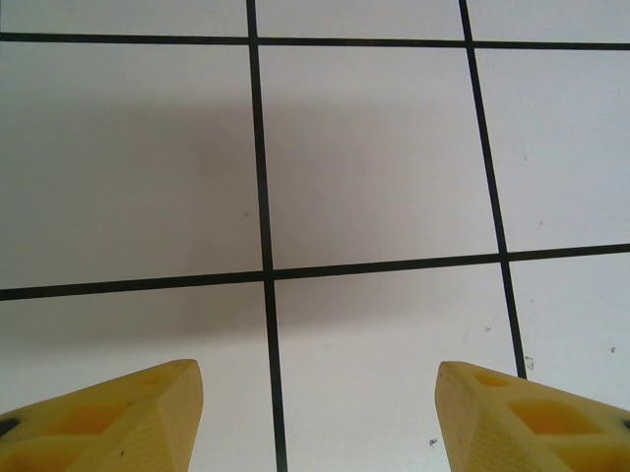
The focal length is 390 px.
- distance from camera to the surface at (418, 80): 6.8 inches
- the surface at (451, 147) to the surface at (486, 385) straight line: 4.7 inches
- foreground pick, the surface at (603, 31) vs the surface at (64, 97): The surface at (64, 97)
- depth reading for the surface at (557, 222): 6.7 inches
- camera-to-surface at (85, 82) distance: 6.0 inches
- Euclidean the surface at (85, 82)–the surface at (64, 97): 0.4 inches
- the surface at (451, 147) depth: 6.7 inches
